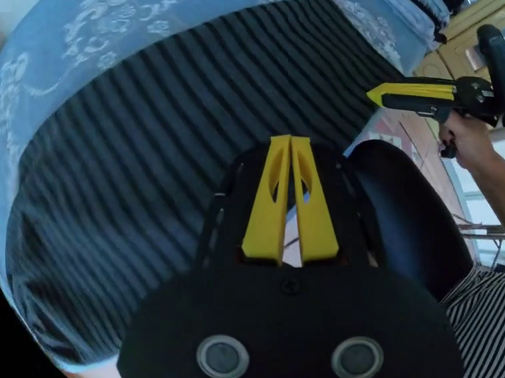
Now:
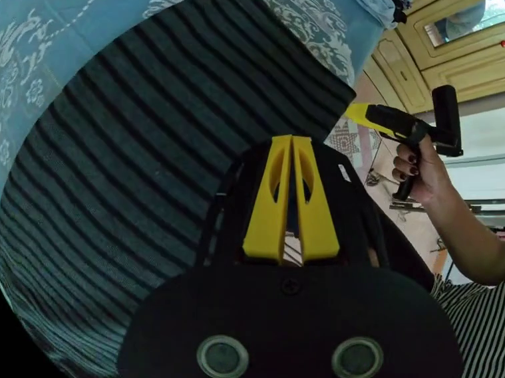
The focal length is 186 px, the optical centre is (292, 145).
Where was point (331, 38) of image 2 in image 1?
[385, 45]
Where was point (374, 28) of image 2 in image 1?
[419, 44]
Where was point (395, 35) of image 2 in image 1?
[438, 59]
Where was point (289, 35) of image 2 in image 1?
[357, 33]
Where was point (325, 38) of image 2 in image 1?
[381, 44]
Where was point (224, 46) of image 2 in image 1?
[318, 31]
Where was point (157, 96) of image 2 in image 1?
[276, 47]
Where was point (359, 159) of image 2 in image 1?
hidden
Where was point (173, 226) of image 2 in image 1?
[274, 126]
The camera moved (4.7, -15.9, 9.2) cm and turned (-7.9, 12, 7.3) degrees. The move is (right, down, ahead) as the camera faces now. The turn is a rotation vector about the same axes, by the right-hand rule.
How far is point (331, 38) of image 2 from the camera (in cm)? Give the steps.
In image 1: (385, 45)
Lens distortion: too large to triangulate
Depth by eye ≈ 42.5 cm
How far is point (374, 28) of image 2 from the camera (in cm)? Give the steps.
In image 1: (419, 44)
Lens distortion: too large to triangulate
Depth by eye ≈ 57.1 cm
